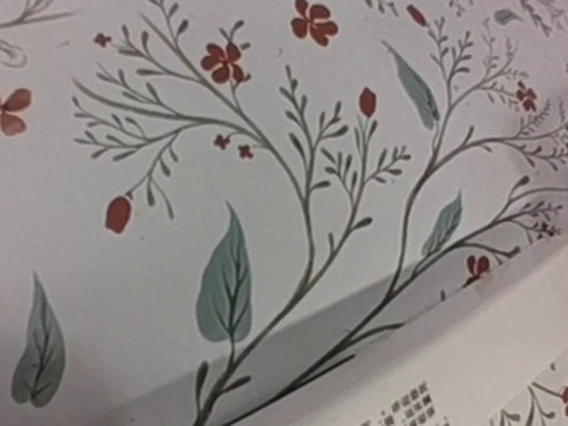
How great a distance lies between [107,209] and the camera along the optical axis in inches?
4.54

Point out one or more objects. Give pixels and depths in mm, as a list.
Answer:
- remote control (442, 390): 116 mm

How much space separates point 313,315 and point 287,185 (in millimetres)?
34

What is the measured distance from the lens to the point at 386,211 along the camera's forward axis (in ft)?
0.507

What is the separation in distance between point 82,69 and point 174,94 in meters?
0.024

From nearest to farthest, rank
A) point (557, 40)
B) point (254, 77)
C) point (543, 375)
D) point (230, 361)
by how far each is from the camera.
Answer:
1. point (230, 361)
2. point (254, 77)
3. point (543, 375)
4. point (557, 40)

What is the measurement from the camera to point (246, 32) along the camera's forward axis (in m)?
0.145

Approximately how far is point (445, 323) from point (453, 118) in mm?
81

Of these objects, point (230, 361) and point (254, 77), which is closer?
point (230, 361)

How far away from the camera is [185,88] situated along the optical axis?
0.132 metres

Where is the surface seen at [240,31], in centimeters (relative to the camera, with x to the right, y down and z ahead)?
(-1.2, -5.0, 14.4)

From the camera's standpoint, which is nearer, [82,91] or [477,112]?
[82,91]

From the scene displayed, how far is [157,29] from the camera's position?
0.431 feet

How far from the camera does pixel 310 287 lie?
0.136 m

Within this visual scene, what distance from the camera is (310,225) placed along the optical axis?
0.462 ft

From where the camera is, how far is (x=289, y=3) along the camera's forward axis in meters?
0.155

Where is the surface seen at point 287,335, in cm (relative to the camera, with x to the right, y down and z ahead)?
(0.1, 3.0, 13.0)

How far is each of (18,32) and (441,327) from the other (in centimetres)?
12.3
